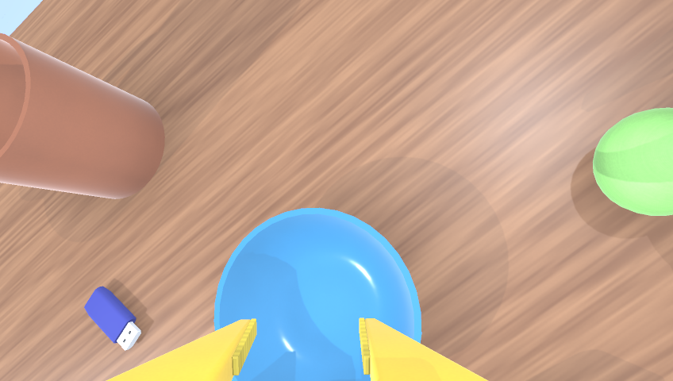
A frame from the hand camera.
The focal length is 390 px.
[request] What is the current distance between the fingertips and the bowl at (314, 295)?
[reply] 87 mm
[request] The plug left of the gripper? Answer yes or no.
[reply] Yes
[request] How much farther forward along the gripper's pointing direction is the ball than the fingertips?
[reply] 28 mm
[request] depth of the surface at (167, 334)
[reply] 232 mm
[request] How far forward of the tool tip is the plug, along the tool axis?
[reply] 111 mm
[request] The ball: lateral and vertical shift needed to align the TCP?
[reply] Right by 120 mm, up by 49 mm
[request] Lateral shift needed to align the end effector with the mug?
[reply] Left by 123 mm
[request] Is the gripper's aim off the surface at (389, 94) by no more than 50 mm? Answer yes or no.
[reply] No
